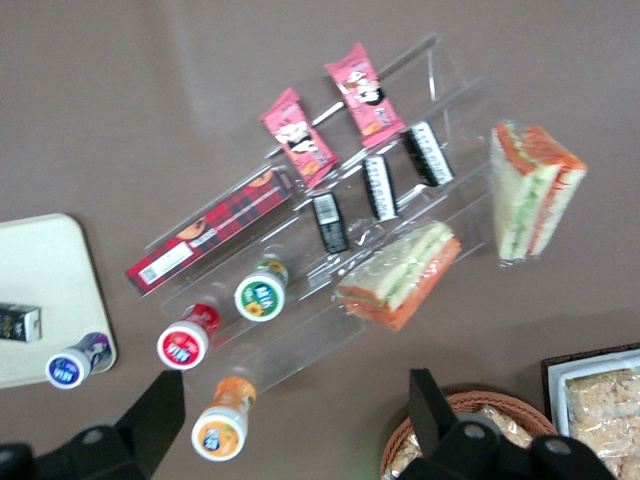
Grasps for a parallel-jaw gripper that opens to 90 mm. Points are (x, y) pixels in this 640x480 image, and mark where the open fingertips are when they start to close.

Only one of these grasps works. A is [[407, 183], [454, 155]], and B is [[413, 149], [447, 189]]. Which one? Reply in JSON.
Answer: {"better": "A", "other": "finger_hits_object"}

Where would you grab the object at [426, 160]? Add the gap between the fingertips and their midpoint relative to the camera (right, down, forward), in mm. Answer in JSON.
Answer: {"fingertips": [[404, 165], [443, 145]], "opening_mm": 52, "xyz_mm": [119, -102, 461]}

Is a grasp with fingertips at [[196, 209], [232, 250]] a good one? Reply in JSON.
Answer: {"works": true}

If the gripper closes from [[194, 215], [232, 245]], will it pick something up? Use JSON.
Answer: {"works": true}

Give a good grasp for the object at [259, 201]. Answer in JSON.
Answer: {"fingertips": [[198, 212], [226, 249]]}

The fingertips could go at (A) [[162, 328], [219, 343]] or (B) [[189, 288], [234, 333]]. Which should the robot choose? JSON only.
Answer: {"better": "A", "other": "misses"}

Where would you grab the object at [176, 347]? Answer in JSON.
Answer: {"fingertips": [[166, 317], [215, 354]]}

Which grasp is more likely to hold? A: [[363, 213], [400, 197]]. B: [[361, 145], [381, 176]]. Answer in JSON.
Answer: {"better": "A", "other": "finger_hits_object"}

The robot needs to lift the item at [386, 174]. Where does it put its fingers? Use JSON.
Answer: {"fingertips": [[357, 192], [398, 181]]}

